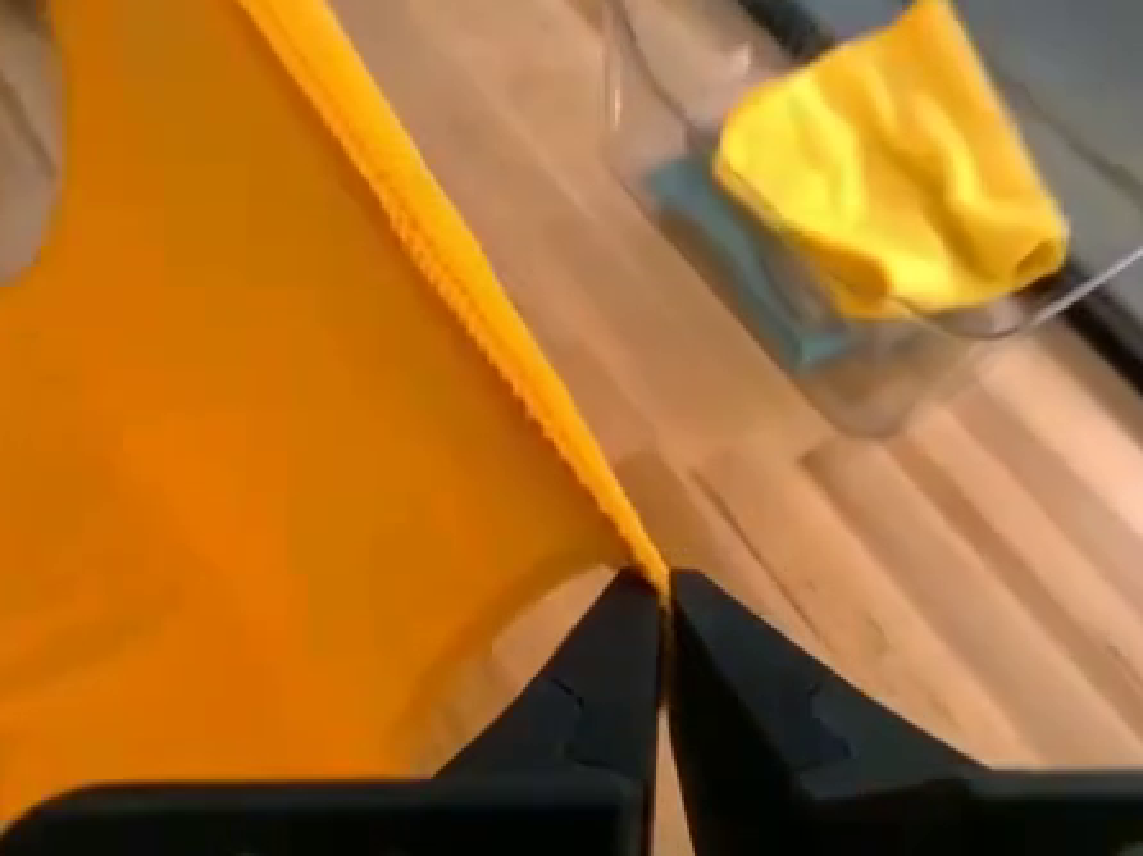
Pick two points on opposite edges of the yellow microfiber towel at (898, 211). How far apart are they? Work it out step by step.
Real size ≈ 15.3 cm
Edges: (817, 60), (950, 308)
Apparent size = √((950 − 817)² + (308 − 60)²) = 281 px
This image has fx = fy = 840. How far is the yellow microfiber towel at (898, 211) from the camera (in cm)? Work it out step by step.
Depth = focal length × real size / apparent size = 840 × 15.3 / 281 = 45.7 cm
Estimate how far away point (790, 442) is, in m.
0.407
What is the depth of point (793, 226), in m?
0.403
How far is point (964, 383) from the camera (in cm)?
43.3
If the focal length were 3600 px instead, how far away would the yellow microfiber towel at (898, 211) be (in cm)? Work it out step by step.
Depth = focal length × real size / apparent size = 3600 × 15.3 / 281 = 196.0 cm
